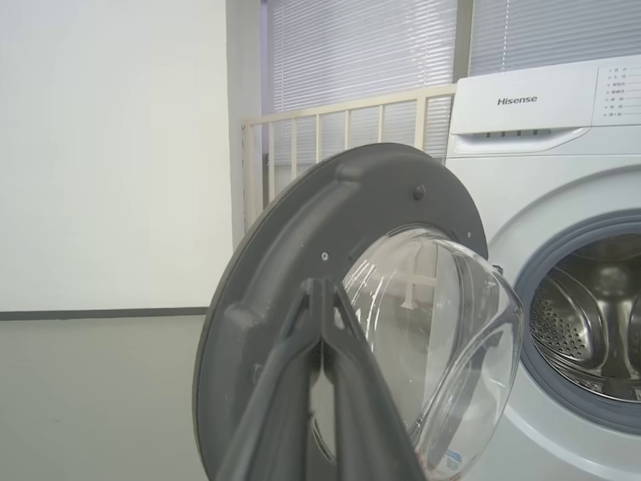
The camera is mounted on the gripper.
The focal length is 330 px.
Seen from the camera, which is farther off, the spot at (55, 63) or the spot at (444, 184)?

the spot at (55, 63)

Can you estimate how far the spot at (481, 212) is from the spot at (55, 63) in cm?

approx. 174 cm

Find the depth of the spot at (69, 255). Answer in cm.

approx. 146 cm

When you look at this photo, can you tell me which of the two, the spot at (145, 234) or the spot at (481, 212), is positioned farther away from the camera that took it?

the spot at (145, 234)

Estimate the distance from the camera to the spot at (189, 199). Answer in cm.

approx. 158 cm

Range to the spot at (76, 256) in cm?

approx. 147 cm

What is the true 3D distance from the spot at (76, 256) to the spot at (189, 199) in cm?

approx. 57 cm

